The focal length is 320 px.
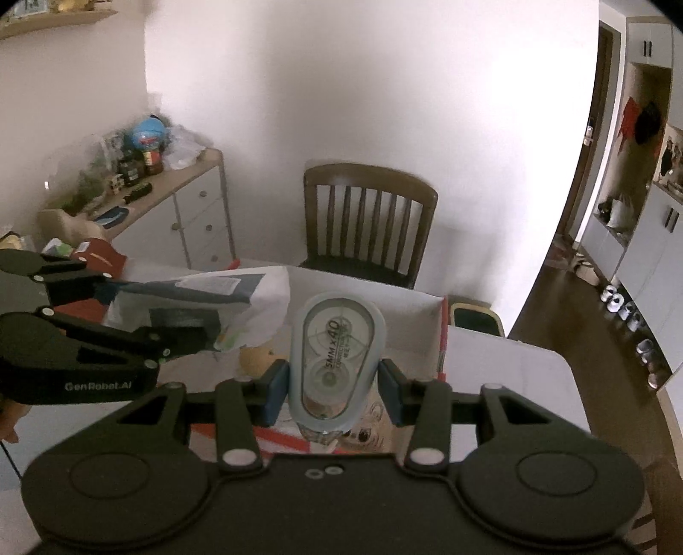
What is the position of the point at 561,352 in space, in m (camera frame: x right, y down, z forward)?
(1.261, 0.339, 1.420)

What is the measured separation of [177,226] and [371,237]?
2.209 feet

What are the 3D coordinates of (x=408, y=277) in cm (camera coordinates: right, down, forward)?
(26.6, -5.2, 113.3)

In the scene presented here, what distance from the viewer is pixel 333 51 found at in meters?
0.783

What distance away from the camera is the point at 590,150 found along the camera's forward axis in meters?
1.853

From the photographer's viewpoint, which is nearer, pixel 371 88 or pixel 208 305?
pixel 208 305

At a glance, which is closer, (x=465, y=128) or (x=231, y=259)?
(x=465, y=128)

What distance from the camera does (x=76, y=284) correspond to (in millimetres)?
161

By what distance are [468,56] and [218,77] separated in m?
0.836

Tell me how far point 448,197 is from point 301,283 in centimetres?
80.8

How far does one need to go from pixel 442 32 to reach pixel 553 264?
6.816 feet

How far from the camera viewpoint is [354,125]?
934mm

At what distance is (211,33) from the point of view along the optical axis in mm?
770

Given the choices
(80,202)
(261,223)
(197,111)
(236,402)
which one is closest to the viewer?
(236,402)

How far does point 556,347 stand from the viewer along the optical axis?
57.20 inches

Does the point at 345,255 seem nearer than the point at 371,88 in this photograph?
No

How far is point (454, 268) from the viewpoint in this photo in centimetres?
118.5

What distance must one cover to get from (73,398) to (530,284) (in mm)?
1406

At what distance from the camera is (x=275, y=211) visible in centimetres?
119.4

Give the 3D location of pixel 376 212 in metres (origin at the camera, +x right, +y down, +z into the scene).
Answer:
(0.145, -0.280, 1.089)

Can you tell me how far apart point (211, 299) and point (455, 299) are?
4.150 ft

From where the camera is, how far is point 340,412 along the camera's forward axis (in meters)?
0.129

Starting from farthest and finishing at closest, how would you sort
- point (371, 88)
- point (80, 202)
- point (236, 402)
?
point (371, 88) → point (80, 202) → point (236, 402)
